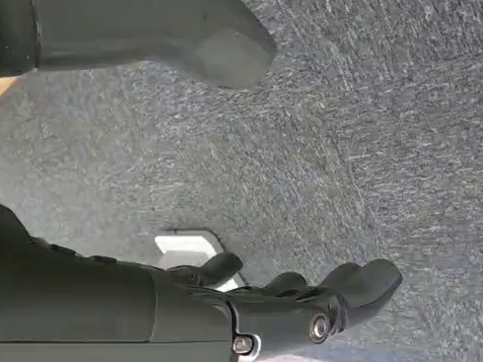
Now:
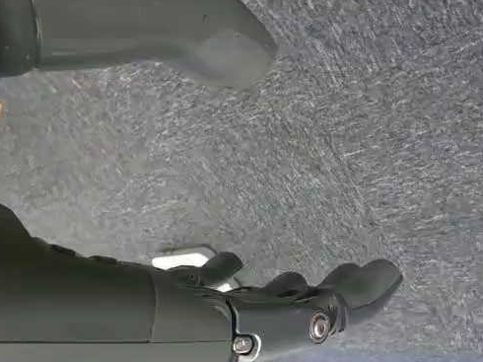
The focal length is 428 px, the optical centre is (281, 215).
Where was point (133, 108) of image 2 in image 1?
[148, 90]
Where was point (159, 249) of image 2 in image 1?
[163, 227]
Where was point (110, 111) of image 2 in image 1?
[126, 90]
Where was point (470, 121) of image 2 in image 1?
[475, 139]
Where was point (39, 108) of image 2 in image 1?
[57, 80]
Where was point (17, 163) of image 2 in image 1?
[32, 130]
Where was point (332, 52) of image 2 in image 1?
[346, 56]
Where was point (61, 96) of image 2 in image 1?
[79, 70]
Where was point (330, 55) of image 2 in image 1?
[344, 59]
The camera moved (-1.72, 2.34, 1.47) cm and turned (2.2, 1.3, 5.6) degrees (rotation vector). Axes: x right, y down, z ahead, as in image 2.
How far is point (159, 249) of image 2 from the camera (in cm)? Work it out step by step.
In image 1: (163, 227)
Lens distortion: small
Corrected for the turn = (163, 227) rotated by (-2.2, -1.3, -5.6) degrees = (155, 256)
Parallax in y = 256 - 249 = 7 px, too small to triangulate
Estimated depth ≈ 132.4 cm
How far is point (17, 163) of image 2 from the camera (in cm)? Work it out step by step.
In image 1: (32, 130)
Lens distortion: small
Corrected for the turn = (32, 130) rotated by (-2.2, -1.3, -5.6) degrees = (14, 171)
Parallax in y = 171 - 163 = 8 px, too small to triangulate
Estimated depth ≈ 137.0 cm
